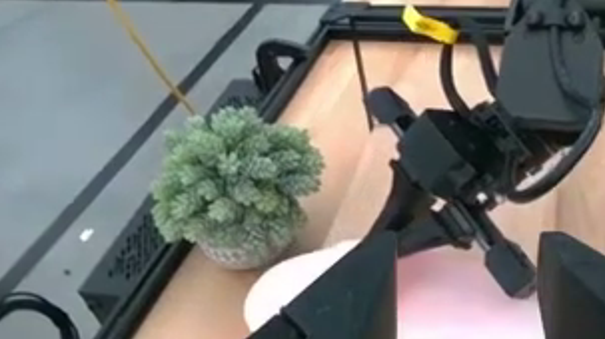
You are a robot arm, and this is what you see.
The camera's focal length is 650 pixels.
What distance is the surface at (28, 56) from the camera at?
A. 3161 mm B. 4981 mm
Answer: A. 3161 mm
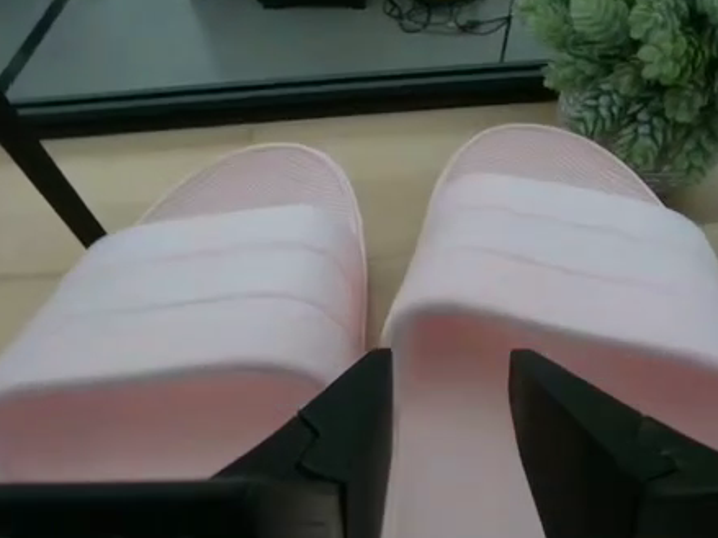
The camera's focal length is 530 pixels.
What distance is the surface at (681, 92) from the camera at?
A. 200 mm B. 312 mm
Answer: A. 200 mm
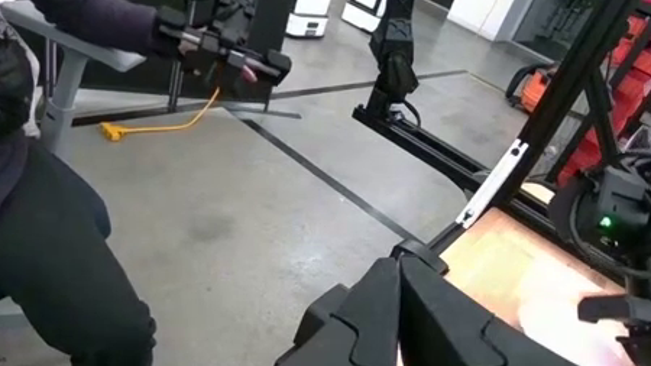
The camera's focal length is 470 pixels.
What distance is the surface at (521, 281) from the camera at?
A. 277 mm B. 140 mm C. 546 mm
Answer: C. 546 mm
